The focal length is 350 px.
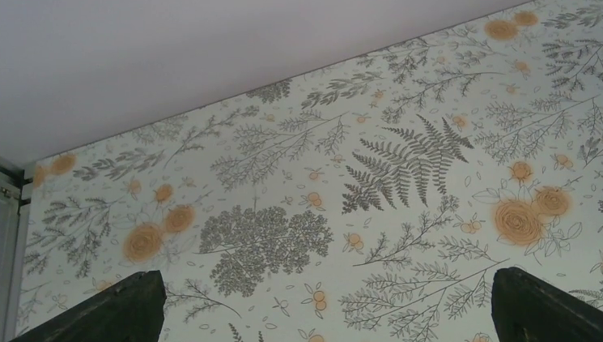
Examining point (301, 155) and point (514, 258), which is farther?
point (301, 155)

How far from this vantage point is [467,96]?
0.390 m

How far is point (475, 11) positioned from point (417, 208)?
0.982 ft

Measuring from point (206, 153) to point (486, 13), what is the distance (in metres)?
0.412

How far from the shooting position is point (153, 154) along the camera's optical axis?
1.362ft

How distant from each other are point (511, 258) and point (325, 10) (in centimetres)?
32.1

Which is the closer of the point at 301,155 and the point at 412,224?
the point at 412,224

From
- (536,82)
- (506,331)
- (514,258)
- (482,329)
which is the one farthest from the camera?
(536,82)

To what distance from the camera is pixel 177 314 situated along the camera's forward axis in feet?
1.054

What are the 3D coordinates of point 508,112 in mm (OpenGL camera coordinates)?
(229, 65, -373)

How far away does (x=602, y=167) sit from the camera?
0.327 meters

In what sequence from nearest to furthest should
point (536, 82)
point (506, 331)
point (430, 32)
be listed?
point (506, 331) → point (536, 82) → point (430, 32)

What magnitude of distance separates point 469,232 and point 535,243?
2.22 inches

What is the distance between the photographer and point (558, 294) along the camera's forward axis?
72 millimetres

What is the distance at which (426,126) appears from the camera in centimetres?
37.9

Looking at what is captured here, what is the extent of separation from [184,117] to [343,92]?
197 millimetres

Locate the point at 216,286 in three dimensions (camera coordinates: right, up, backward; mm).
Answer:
(-78, -106, -328)

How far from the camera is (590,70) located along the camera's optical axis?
1.259 feet

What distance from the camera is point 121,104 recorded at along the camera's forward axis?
0.425 m

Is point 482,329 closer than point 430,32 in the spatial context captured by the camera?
Yes

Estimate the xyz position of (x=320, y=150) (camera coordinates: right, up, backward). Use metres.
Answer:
(0.021, 0.023, -0.384)

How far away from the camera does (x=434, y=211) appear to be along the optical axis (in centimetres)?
33.1

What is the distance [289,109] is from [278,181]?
3.76 inches
